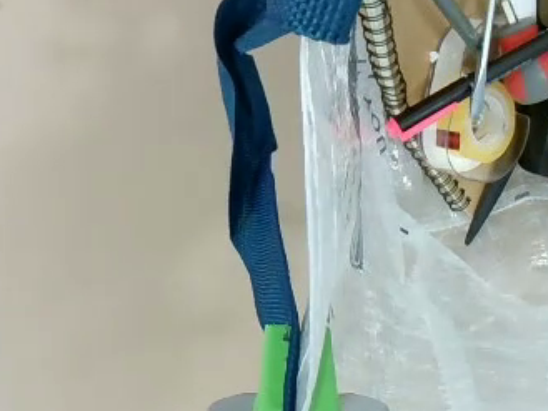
What's the camera depth reading for the point at (159, 213), in cm? Reply in plain English.

The depth of the point at (159, 213) is 36.9 centimeters.

Quick one: the point at (155, 250) nearer the lens than the point at (522, 130)?

no

From where the camera stands, is the point at (542, 162) or the point at (127, 243) closer? Reply in plain English.

Of the point at (542, 162) and the point at (127, 243), the one in front from the camera's view is the point at (542, 162).

The point at (129, 125) is less than 52 centimeters from camera, true?

yes

depth from camera for the point at (32, 292)
Give it in cm. Reply in plain English.

From the look of it, the point at (32, 292) is 38.2 centimeters from the camera.

Could you tell me how far apart the point at (32, 292) and the point at (129, 125) really are, in cm? Reply in plain English.

The vector from the point at (32, 292) to the point at (129, 125) has a length of 13.3 centimeters.

What's the length of the vector from the point at (522, 130) to the point at (542, 162), in cm? Reply in plain English.

Straight-line distance, the point at (522, 130) to the point at (542, 162): 2.3 centimeters.

What is the distance between the point at (127, 243) and the point at (159, 213), measured point to point, in cm? Reply in plain English.

Taking depth into account, the point at (127, 243) and the point at (159, 213) are 2.9 centimeters apart.

